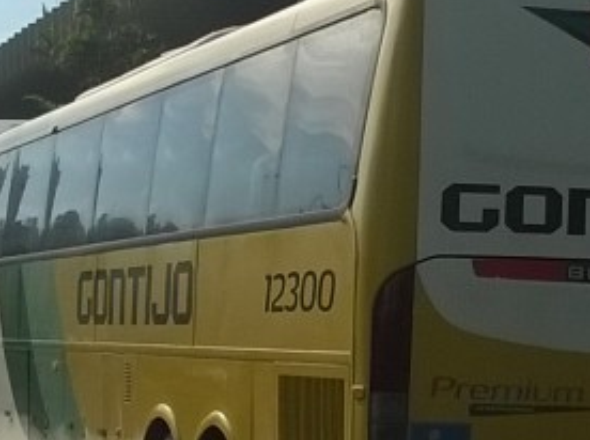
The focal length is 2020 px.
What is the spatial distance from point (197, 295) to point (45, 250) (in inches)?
180

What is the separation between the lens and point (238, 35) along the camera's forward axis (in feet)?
42.2

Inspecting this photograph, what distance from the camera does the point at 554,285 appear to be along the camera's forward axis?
9879mm

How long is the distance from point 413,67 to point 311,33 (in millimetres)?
1563

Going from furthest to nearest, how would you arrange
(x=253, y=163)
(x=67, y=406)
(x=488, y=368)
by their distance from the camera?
(x=67, y=406), (x=253, y=163), (x=488, y=368)

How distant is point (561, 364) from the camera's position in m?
9.86

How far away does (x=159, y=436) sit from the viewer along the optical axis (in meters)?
13.7

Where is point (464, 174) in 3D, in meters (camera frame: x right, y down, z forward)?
(0.83, -0.22, 9.81)

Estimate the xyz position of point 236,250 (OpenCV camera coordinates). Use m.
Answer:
(-0.35, 0.18, 11.99)

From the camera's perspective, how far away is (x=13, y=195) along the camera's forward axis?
18546 mm

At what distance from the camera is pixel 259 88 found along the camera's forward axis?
12104 millimetres

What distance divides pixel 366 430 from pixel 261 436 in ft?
5.59

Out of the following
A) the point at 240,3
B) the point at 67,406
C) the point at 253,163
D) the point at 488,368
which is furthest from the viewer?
the point at 240,3

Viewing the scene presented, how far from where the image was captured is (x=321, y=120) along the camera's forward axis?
1081 cm

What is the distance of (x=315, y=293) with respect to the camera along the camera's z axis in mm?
10530

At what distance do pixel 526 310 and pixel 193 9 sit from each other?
4773cm

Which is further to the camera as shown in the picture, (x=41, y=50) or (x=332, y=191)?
(x=41, y=50)

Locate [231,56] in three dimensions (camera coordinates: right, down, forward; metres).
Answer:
(-0.40, -1.03, 12.78)

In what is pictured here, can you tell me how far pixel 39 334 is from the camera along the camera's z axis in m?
17.2

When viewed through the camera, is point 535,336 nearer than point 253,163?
Yes

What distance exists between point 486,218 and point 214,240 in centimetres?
299

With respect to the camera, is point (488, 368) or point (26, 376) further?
point (26, 376)

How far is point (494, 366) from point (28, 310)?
8.49m
